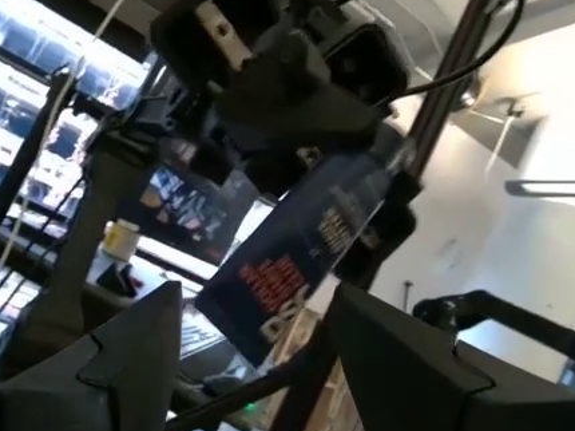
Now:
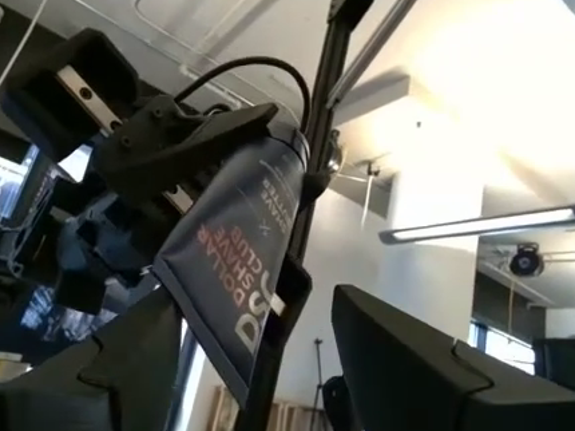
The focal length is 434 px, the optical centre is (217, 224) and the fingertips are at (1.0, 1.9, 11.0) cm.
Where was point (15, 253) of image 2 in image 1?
[169, 111]
